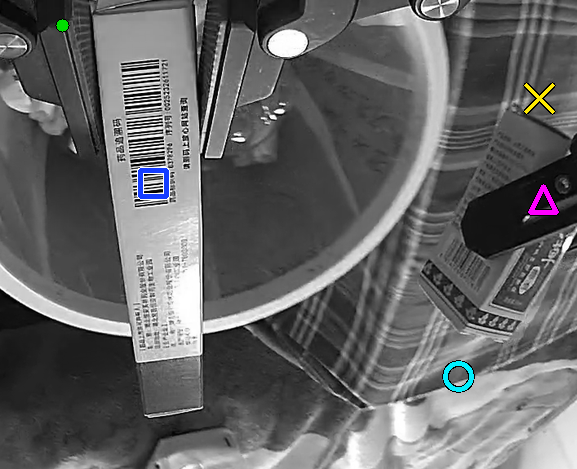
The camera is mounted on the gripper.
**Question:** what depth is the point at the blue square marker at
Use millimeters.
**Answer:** 110 millimeters.

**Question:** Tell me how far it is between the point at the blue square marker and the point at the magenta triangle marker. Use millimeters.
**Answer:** 102 millimeters.

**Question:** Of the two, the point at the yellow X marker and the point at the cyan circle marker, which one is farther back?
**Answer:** The point at the cyan circle marker.

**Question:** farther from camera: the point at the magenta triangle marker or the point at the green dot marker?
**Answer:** The point at the magenta triangle marker.

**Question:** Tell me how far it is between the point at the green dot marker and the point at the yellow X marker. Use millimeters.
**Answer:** 278 millimeters.

